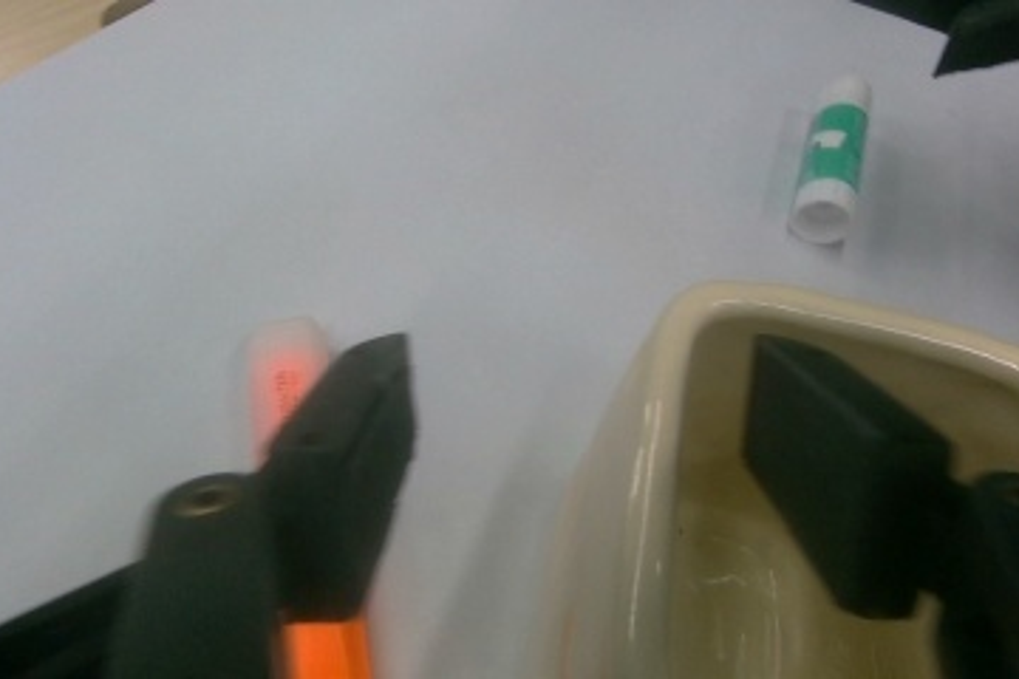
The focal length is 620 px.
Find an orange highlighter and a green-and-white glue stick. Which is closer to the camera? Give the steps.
Orange highlighter: pixel (298, 372), depth ≈ 19.1 cm
Green-and-white glue stick: pixel (827, 188), depth ≈ 25.6 cm
Depths: 19.1 < 25.6
Answer: orange highlighter
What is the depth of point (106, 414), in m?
0.190
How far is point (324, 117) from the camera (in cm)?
27.4
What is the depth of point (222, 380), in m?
0.201
